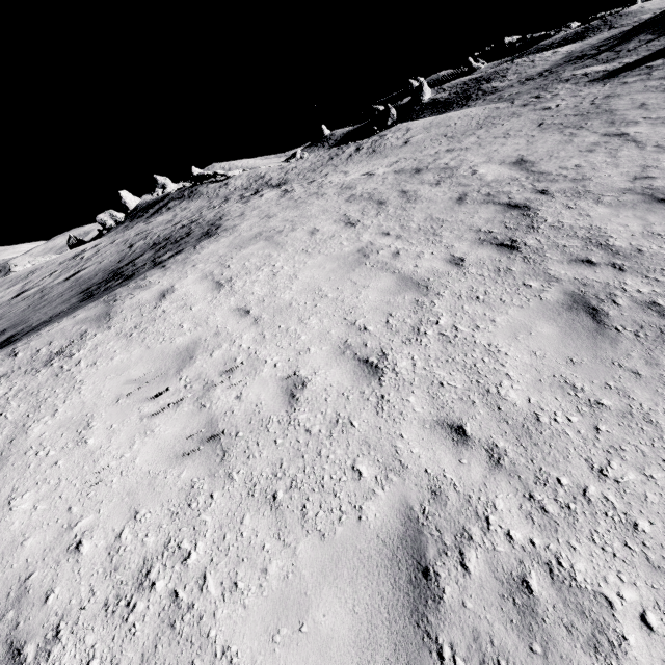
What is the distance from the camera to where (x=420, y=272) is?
246 inches

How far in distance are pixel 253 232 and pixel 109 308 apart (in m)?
4.96

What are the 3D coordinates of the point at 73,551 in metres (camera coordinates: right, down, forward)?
(-2.43, 2.05, 3.12)

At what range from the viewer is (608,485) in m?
2.91

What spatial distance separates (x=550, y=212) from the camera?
7250mm

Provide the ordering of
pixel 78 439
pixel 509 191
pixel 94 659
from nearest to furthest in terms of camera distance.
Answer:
1. pixel 94 659
2. pixel 78 439
3. pixel 509 191

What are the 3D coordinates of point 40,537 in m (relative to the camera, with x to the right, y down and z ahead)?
(-2.85, 2.00, 3.24)

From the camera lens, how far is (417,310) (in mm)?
5320

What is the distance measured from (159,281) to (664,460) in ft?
28.9

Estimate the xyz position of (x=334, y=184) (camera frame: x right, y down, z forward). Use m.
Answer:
(0.08, -7.31, 16.41)

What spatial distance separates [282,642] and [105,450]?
2953mm

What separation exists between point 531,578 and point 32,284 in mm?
23232

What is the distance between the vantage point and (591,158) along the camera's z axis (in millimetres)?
9391

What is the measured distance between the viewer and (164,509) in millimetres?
3363

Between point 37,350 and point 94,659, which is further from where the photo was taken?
point 37,350

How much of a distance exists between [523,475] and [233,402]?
3.39m

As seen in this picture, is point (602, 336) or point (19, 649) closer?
point (19, 649)

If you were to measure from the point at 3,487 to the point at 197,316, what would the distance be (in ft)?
11.2

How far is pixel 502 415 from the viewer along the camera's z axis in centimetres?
358

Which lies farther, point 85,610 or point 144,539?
point 144,539

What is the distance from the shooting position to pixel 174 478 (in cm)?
363

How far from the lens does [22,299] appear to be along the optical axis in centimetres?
1526

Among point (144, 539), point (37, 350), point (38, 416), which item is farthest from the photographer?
point (37, 350)
